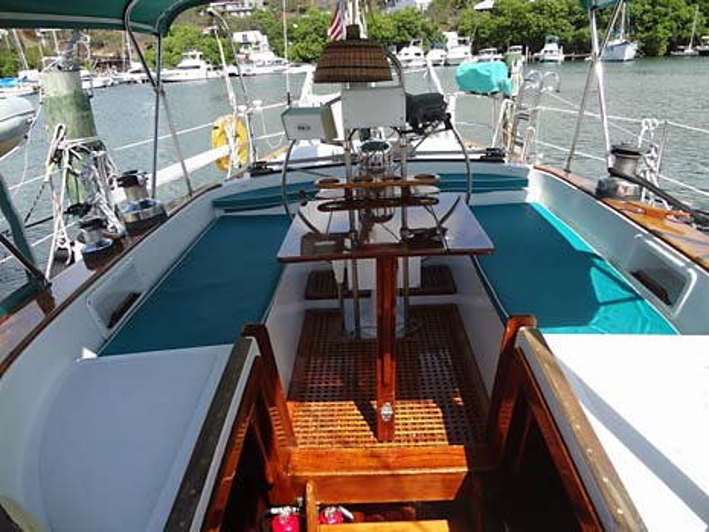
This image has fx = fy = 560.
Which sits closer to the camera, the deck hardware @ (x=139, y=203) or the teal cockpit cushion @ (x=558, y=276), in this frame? the teal cockpit cushion
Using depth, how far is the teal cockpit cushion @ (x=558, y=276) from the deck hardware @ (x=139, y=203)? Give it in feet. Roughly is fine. 6 ft
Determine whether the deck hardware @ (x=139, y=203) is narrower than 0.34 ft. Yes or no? no
